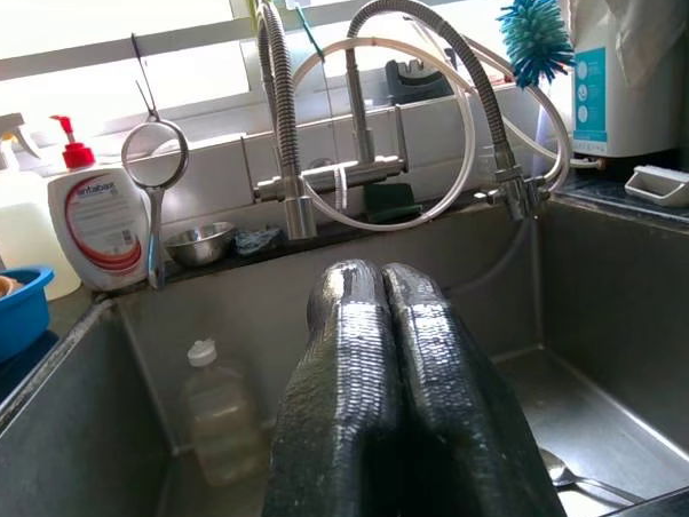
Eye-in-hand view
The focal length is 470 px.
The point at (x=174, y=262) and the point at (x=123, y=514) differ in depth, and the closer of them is the point at (x=123, y=514).
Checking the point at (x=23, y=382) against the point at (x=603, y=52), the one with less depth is the point at (x=23, y=382).
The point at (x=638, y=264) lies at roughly 44 cm from the camera.
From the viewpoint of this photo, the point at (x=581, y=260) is 51 cm away.
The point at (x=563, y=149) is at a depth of 48 cm.
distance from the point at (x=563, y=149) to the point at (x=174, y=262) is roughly 45 cm
